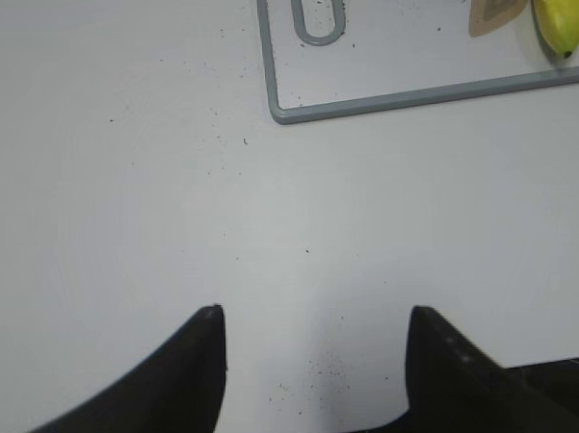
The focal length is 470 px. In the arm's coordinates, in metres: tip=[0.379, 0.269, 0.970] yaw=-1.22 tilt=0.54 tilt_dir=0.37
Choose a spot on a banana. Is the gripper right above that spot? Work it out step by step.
Banana: pixel (562, 18)
Where the gripper would land: (314, 316)
Offset right in the image ≈ 0.169 m
Offset up in the image ≈ 0.203 m
Image right, in the arm's axes = (cos(yaw), sin(yaw)) = (cos(-1.22), sin(-1.22)) = (0.344, -0.939)
Image up, in the arm's axes = (-sin(yaw), cos(yaw)) = (0.939, 0.344)
Move = offset right * image right + offset up * image up = 0.169 * (0.344, -0.939) + 0.203 * (0.939, 0.344) = (0.249, -0.089) m
Target = tip + move = (0.379, 0.269) + (0.249, -0.089) = (0.628, 0.180) m
Distance to move = sqrt(0.249^2 + (-0.089)^2) = 0.264 m
Lined up (within 0.02 m)? 0.264 >= 0.02, so no
